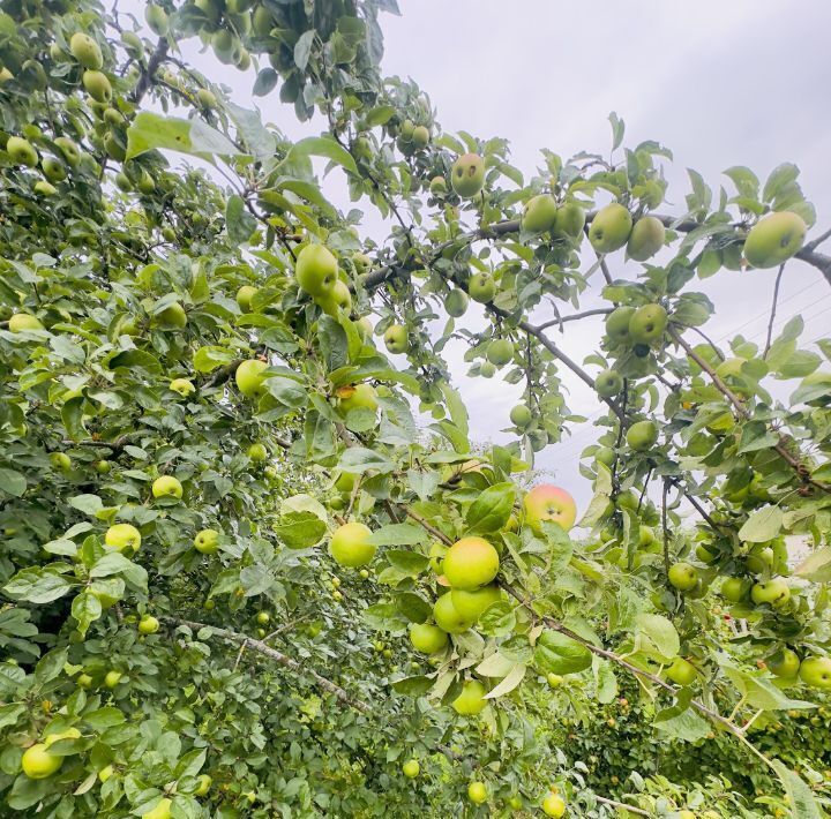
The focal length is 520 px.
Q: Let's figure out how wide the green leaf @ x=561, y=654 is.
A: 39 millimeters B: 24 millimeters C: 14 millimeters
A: A: 39 millimeters
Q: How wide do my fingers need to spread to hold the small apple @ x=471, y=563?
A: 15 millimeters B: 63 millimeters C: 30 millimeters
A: B: 63 millimeters
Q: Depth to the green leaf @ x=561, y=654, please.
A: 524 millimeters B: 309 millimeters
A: A: 524 millimeters
